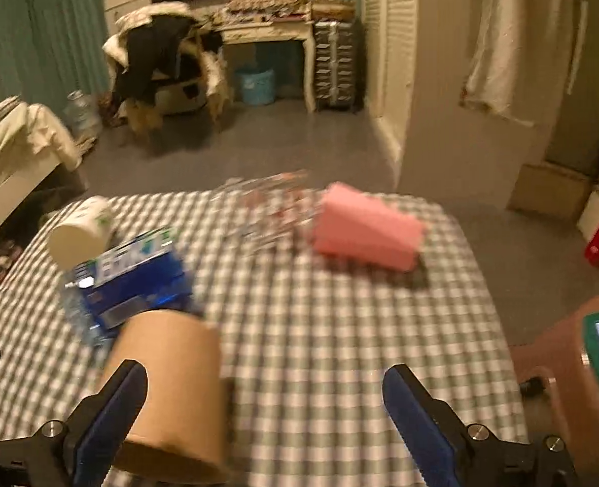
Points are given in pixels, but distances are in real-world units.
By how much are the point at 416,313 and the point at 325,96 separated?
2.221m

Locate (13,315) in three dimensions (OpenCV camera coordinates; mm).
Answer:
(-324, 73, 239)

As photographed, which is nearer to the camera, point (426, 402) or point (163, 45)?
point (426, 402)

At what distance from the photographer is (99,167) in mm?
1703

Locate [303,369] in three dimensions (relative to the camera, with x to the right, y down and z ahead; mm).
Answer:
(4, 94, 221)

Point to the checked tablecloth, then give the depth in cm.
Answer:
(343,333), 24.6 cm

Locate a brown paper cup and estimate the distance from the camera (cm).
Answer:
(175, 389), 13.8 cm

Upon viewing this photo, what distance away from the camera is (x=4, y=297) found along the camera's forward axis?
0.843 feet

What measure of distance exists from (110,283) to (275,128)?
6.295 ft

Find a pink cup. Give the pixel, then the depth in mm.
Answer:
[368,234], 277 mm

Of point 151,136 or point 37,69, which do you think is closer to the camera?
point 151,136

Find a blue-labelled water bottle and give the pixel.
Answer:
(130, 282)

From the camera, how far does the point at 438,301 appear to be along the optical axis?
0.270 m

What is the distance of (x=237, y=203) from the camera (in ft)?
1.257

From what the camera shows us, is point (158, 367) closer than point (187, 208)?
Yes

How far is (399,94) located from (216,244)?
1.429 metres

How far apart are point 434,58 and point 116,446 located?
4.189 feet

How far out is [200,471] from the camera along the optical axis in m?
0.140

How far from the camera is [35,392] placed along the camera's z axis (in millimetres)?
178

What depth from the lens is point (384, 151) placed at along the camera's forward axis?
5.520 feet

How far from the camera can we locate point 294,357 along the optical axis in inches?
9.02

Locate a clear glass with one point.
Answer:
(267, 211)
